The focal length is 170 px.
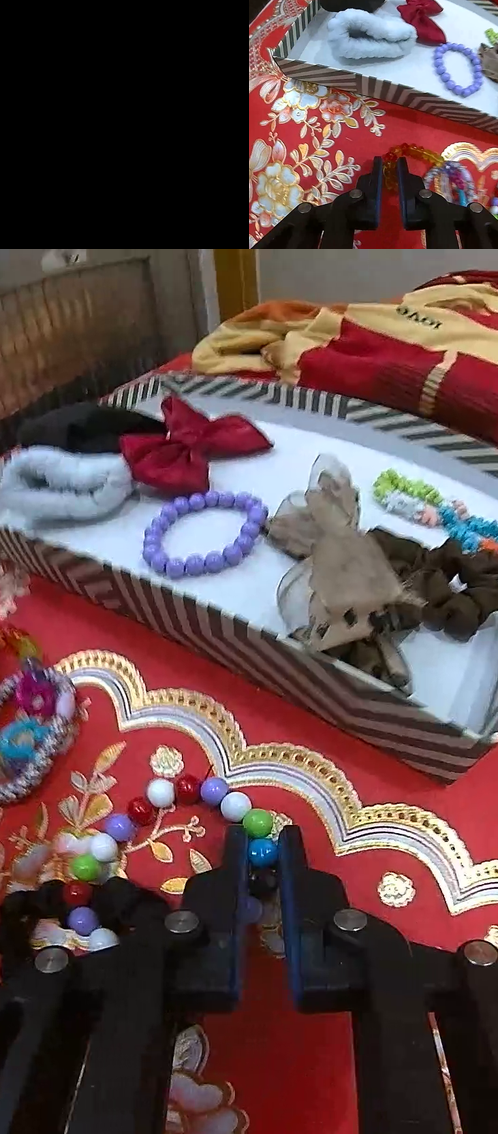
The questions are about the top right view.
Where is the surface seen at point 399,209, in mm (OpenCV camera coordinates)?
(20, 71, 124)

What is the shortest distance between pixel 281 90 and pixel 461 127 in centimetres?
18.2

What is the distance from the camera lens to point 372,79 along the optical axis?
0.111 metres

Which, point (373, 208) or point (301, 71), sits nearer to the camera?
point (373, 208)

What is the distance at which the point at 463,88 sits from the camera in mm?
148

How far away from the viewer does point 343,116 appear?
0.142m

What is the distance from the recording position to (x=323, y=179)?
0.418 ft

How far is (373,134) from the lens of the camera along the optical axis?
139 millimetres

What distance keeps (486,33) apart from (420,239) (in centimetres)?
28.7

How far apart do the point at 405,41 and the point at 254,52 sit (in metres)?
0.189

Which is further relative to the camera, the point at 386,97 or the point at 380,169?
the point at 386,97

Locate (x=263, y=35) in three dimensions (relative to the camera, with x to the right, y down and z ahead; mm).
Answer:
(-157, -121, 167)

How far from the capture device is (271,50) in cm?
16.0

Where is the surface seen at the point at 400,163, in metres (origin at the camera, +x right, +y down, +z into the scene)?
(0.019, 0.027, 0.113)

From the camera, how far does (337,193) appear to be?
0.125 meters

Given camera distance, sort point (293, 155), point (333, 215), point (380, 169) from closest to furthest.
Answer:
1. point (333, 215)
2. point (380, 169)
3. point (293, 155)

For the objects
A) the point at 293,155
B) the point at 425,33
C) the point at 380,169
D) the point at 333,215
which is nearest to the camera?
the point at 333,215

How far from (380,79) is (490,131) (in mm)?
123

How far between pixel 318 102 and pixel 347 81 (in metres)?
0.039

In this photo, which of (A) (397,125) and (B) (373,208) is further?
(A) (397,125)

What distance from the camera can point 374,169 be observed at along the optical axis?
104 mm

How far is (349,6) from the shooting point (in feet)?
0.400

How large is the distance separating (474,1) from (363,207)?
321mm
